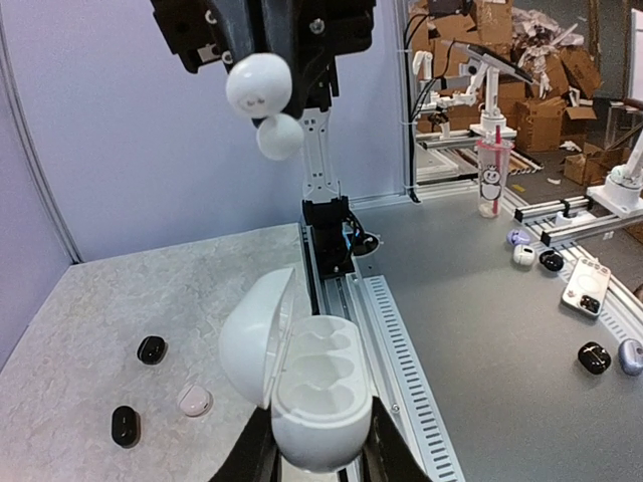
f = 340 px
The surface at x=476, y=133 — depth (meters)? Leave out the unit.
1.279
For the log: distance between the surface at x=476, y=133 and the surface at x=418, y=385 (meters)? Leave out the unit.
1.188
Which is at a greater distance from the camera, the surface at x=418, y=385 or the surface at x=546, y=104?
surface at x=546, y=104
From where this photo was taken, how far away is the surface at x=414, y=51 (meters)? Leave out the unit.
0.724
Check which of the surface at x=507, y=157 and the surface at x=128, y=357 is farther from the camera.
surface at x=507, y=157
Give the 3D distance separating the surface at x=546, y=104 and the surface at x=59, y=286. Report lengths in meters. Leave out the unit.
4.291
